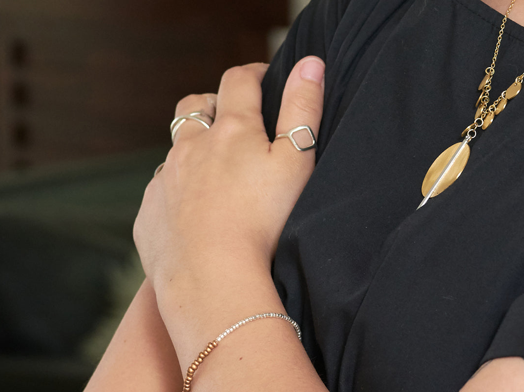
distance from the beaded bracelet @ (x=212, y=347) to the gold leaf pendant @ (x=446, y=169) is roughly 144 mm
Along the camera's viewing axis, the gold leaf pendant @ (x=446, y=169) is 518 mm out.
In this image, the depth of the beaded bracelet @ (x=212, y=347) is roughly 496 mm.
